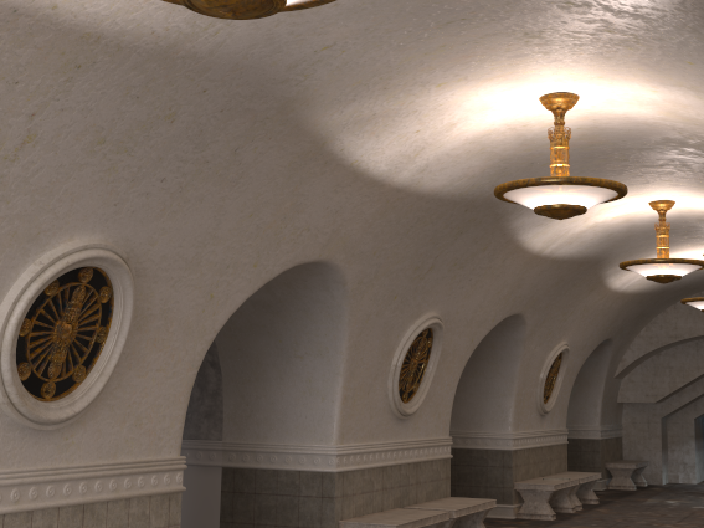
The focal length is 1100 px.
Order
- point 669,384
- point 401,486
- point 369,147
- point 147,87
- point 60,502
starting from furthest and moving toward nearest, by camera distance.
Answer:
1. point 669,384
2. point 401,486
3. point 369,147
4. point 60,502
5. point 147,87

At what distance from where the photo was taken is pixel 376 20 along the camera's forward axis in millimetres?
6602

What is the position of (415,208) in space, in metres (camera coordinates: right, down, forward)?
(0.58, -0.52, 10.10)

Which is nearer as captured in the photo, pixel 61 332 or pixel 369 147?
pixel 61 332

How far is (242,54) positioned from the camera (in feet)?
21.3

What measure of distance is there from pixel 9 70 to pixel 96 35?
1.56 feet

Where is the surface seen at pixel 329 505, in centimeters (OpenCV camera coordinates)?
(-21, 234, 1084)

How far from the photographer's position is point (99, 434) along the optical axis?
7.55 metres

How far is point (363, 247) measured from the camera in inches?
393

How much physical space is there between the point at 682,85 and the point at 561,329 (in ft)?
33.0

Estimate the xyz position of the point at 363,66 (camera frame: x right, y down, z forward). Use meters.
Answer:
(0.07, -1.30, 7.21)

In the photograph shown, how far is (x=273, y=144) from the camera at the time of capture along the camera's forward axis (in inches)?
302

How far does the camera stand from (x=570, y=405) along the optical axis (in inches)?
865

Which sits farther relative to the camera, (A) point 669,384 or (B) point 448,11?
(A) point 669,384

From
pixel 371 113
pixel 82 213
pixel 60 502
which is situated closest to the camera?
pixel 82 213

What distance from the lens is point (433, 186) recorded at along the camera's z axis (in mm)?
9917

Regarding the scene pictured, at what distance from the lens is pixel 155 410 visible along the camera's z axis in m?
8.11

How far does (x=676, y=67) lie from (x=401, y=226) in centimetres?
370

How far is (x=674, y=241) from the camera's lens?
619 inches

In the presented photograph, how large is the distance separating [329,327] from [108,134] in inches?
183

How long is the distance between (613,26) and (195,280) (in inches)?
137

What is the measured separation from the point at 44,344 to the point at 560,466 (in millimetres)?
13386

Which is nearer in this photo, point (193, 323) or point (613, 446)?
point (193, 323)
